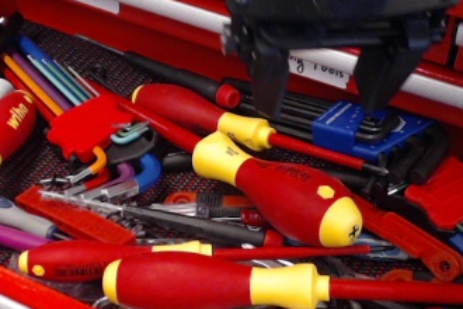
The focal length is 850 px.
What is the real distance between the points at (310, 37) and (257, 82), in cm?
3.0
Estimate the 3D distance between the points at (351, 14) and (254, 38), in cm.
4.1
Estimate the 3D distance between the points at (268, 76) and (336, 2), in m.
0.047
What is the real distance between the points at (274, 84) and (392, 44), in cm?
5.7
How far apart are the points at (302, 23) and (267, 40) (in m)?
0.022
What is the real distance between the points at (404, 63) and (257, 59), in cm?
6.9
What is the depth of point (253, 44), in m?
0.361
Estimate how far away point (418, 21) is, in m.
0.371
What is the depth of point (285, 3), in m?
0.348
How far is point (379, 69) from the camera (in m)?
0.401
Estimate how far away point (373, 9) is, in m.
0.348
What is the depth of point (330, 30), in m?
0.369
